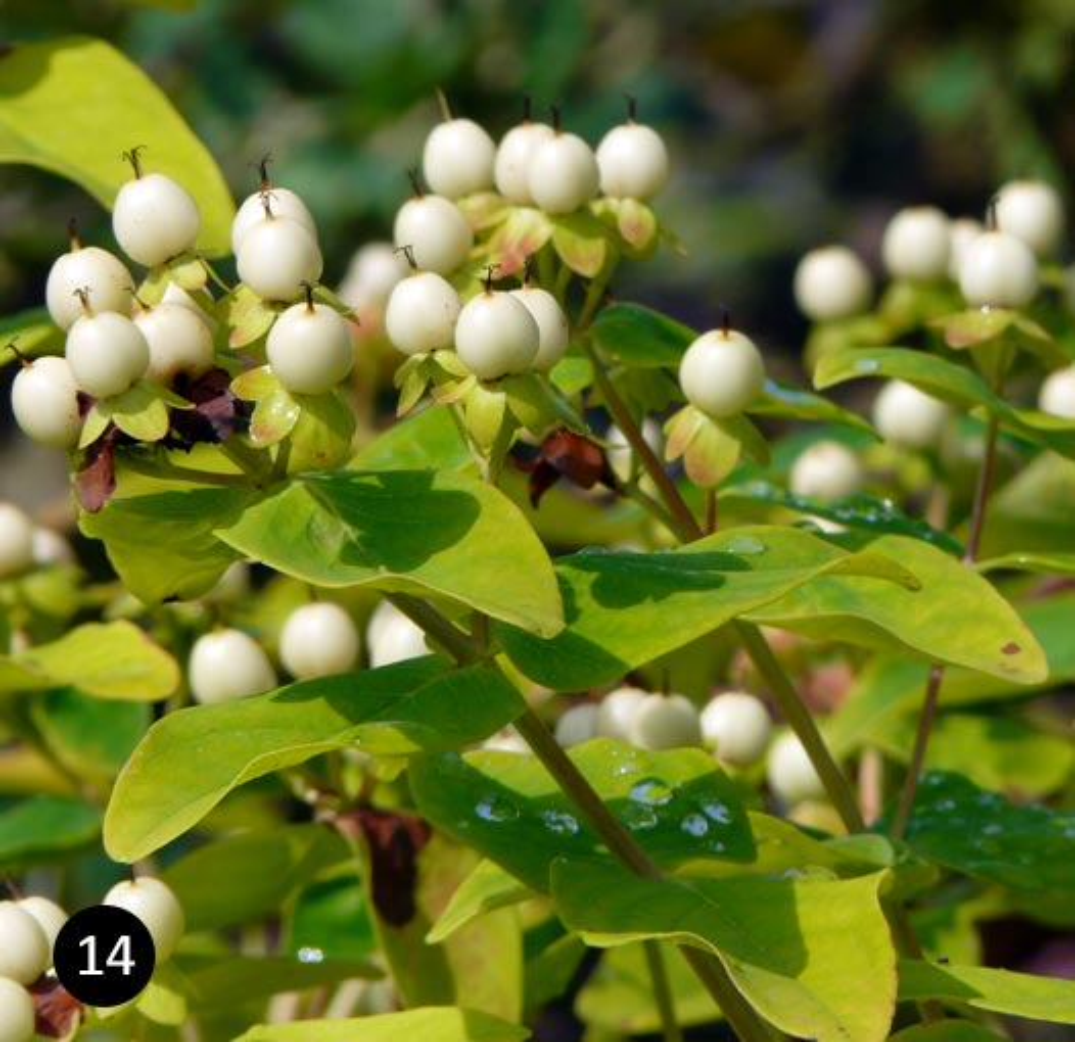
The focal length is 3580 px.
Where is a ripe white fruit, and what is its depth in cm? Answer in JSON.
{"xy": [154, 219], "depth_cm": 43.9}
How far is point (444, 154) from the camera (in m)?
0.499
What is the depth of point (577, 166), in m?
0.479
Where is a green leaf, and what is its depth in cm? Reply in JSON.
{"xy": [293, 738], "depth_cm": 41.5}
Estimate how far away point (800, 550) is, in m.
0.440
